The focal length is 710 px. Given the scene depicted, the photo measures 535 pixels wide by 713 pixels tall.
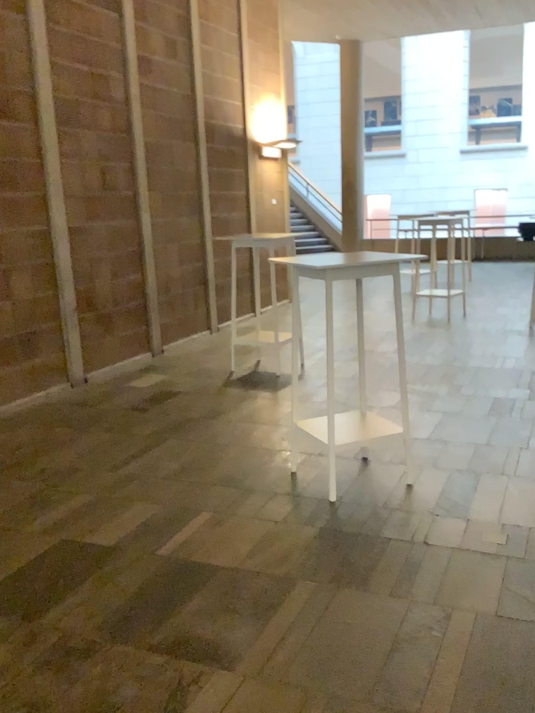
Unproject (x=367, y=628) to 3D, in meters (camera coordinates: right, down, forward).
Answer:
(0.35, 0.95, 2.47)

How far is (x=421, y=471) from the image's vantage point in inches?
151

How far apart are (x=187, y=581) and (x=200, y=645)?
432mm

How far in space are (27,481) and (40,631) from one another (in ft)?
4.88

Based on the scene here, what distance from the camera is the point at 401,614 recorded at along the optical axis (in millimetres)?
2540

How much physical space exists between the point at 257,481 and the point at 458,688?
5.96 ft

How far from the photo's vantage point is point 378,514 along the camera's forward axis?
11.0ft

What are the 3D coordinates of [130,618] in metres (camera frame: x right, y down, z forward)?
(-0.50, 0.96, 2.60)

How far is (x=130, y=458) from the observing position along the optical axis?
4220mm

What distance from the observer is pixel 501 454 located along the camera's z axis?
4031 millimetres

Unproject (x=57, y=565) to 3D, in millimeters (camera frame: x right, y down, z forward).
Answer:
(-887, 883, 3016)

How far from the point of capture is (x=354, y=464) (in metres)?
3.92

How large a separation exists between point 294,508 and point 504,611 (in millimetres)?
1197

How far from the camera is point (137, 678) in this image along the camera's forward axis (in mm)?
2265

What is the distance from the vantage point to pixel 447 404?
4.86 metres

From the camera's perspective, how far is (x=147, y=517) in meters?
3.43
